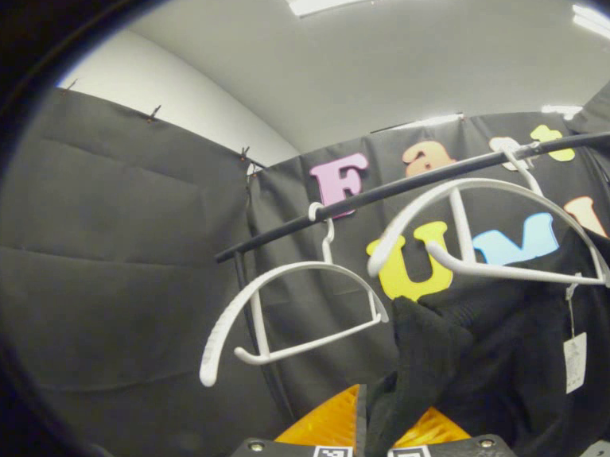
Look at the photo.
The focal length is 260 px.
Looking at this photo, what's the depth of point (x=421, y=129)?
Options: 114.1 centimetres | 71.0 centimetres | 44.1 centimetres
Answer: 114.1 centimetres
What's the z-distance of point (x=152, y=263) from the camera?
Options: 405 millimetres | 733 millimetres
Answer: 733 millimetres
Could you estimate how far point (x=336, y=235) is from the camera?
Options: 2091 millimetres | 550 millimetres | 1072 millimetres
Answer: 1072 millimetres
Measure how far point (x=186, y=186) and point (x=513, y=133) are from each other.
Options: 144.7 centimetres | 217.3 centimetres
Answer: 144.7 centimetres
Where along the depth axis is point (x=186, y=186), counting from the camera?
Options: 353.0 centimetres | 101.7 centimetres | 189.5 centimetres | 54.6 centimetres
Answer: 101.7 centimetres
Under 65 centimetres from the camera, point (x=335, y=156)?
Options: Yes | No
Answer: No
